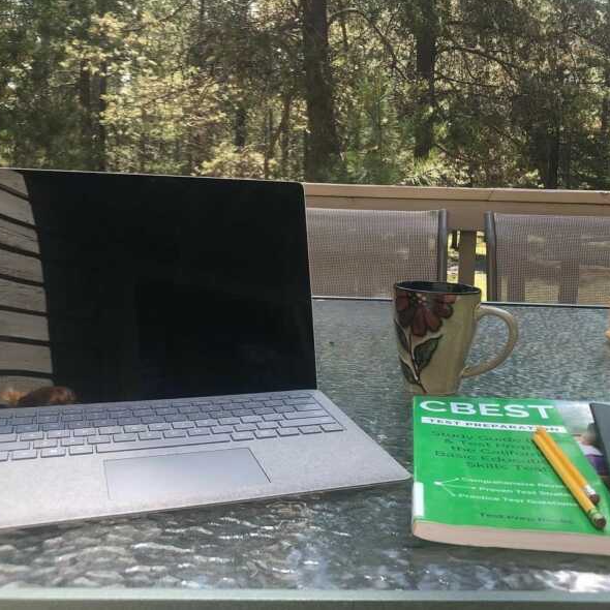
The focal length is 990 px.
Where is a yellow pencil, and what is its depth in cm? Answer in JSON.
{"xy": [570, 483], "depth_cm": 68.1}
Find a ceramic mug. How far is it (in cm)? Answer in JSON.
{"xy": [441, 334], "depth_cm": 90.9}
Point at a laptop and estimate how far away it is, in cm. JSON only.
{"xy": [140, 355], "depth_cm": 86.4}
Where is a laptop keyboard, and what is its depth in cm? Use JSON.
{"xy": [146, 427], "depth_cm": 78.1}
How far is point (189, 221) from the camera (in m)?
0.913
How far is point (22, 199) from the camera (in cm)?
85.4
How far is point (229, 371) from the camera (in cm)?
88.8
